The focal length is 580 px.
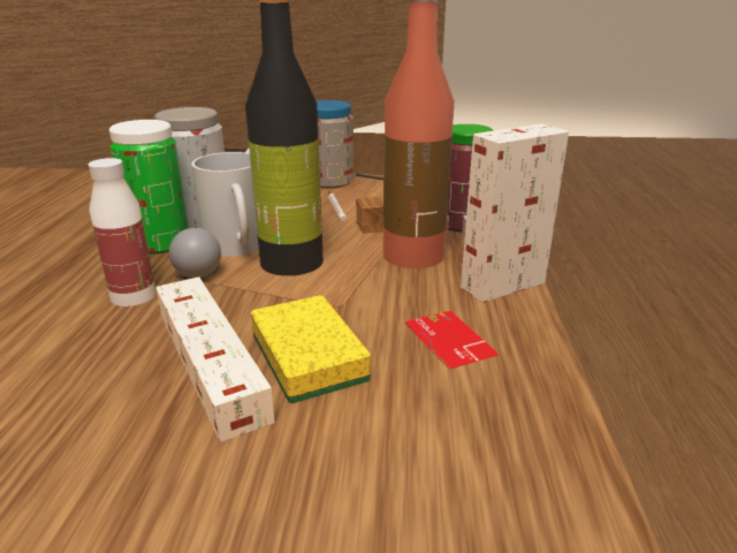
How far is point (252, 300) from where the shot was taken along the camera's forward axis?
24.46 inches

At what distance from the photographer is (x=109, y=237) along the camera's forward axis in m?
0.57

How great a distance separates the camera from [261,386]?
1.423 feet

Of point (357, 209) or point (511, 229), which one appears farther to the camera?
point (357, 209)

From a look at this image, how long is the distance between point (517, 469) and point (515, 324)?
7.72 inches

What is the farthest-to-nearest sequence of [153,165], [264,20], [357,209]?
[357,209], [153,165], [264,20]

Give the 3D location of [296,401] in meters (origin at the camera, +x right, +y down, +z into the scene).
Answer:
(-0.058, 0.101, 0.470)

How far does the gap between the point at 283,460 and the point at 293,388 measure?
0.208 feet

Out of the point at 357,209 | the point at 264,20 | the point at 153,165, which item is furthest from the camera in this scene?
the point at 357,209

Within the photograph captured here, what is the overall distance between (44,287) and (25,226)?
8.28 inches

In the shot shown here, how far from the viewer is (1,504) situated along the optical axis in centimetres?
38.1

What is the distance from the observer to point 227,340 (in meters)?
0.49

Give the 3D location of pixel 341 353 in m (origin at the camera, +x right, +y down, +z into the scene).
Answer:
(-0.023, 0.064, 0.484)

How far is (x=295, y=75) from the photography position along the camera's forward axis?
0.59m

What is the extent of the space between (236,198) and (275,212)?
56 mm

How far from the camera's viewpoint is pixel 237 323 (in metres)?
0.58

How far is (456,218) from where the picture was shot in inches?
30.41

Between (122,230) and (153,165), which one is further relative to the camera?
(153,165)

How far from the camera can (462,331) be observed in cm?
56.6

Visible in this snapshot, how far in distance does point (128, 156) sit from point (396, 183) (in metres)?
0.31

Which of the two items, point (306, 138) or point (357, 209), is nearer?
point (306, 138)

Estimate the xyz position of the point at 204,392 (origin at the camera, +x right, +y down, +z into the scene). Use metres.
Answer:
(-0.125, 0.088, 0.442)

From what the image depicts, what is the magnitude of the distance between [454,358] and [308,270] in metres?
0.23
